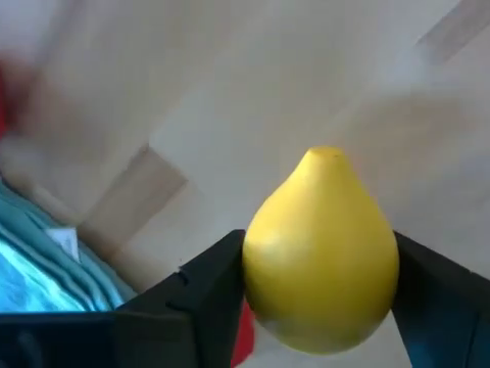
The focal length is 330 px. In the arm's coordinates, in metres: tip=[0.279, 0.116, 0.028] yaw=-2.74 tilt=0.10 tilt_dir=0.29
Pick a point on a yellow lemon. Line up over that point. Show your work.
Yellow lemon: pixel (321, 250)
Spot straight below the gripper: (313, 245)
Gap right in the picture ≈ 0.002 m
Gap up in the picture ≈ 0.014 m
Picture right, in the arm's axes = (cos(yaw), sin(yaw)) = (cos(-2.74), sin(-2.74)) = (-0.920, -0.391)
Picture up, in the arm's axes = (-sin(yaw), cos(yaw)) = (0.391, -0.920)
Move = gap right × picture right + gap up × picture up = 0.002 × (-0.920, -0.391) + 0.014 × (0.391, -0.920) = (0.004, -0.014) m
Goal = tip + move = (0.279, 0.116) + (0.004, -0.014) = (0.283, 0.102) m
Distance to move = √(0.004² + (-0.014)²) = 0.015 m
Lined up already (within 0.02 m)? 0.015 < 0.02, so yes
